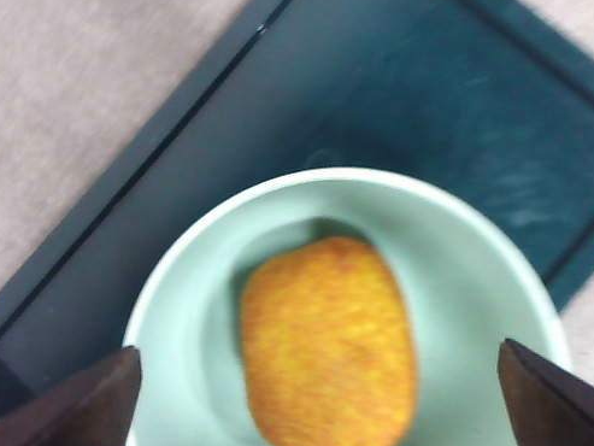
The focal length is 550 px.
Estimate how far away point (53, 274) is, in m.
0.217
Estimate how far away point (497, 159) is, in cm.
20.7
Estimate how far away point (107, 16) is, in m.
0.227
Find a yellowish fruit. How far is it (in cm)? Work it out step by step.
Pixel: (328, 352)
Opposite edges: (243, 365), (413, 340)
Size in the image = √((413 − 243)² + (365 − 340)²) = 172 px
Real size ≈ 5.3 cm
Distance = focal length × real size / size in the image = 550 × 5.3 / 172 = 16.9 cm
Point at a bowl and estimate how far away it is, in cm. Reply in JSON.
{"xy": [470, 298], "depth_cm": 17.3}
